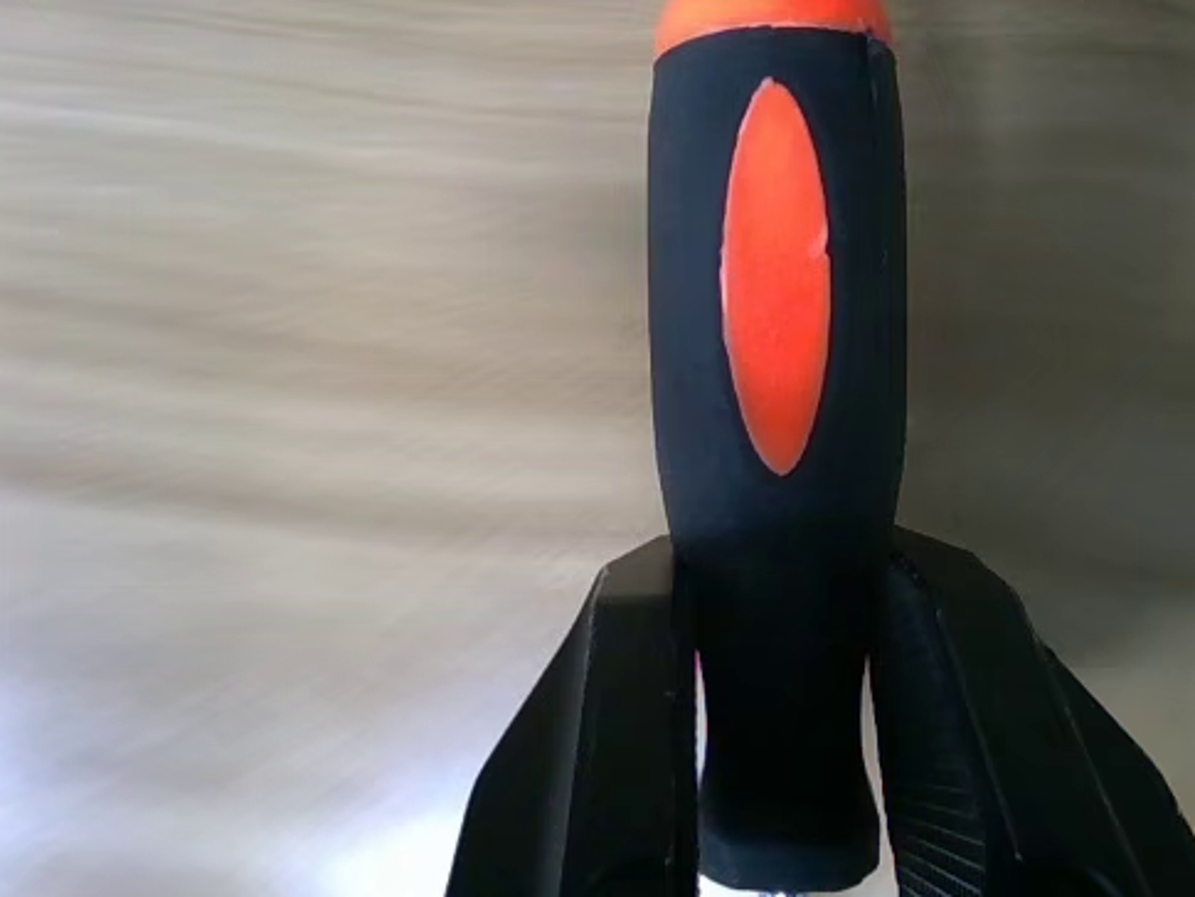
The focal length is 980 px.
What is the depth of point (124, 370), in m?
0.128
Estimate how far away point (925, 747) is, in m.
0.074
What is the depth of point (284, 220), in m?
0.125
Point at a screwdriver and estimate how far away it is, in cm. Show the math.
Location: (777, 447)
Edge pixels: (666, 501), (895, 501)
Span in the image = 895 - 666 = 229 px
Real span ~ 2.1 cm
Distance = focal length * real span / span in the image = 980 * 2.1 / 229 = 9.0 cm
